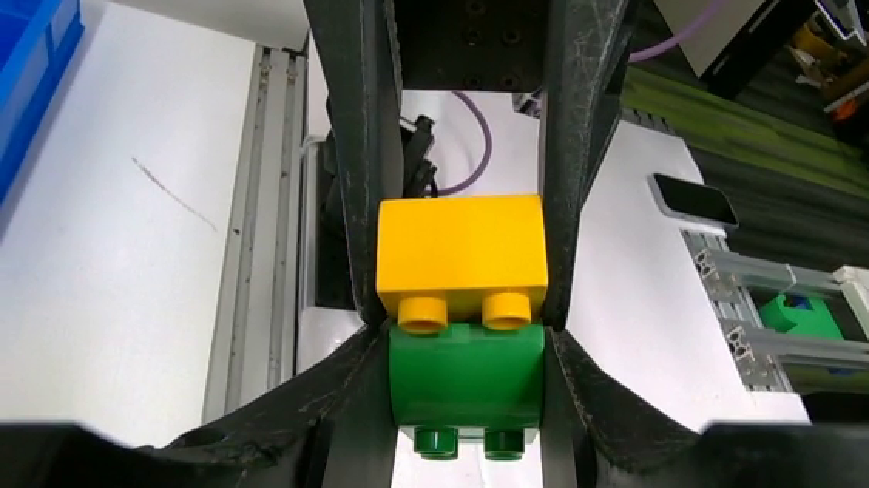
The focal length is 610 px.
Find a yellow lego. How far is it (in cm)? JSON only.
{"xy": [463, 260], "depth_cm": 11.2}
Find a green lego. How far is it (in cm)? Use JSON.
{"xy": [463, 372], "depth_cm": 12.3}
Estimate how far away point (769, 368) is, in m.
0.741
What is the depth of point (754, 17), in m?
3.160
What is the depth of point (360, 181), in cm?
11.9
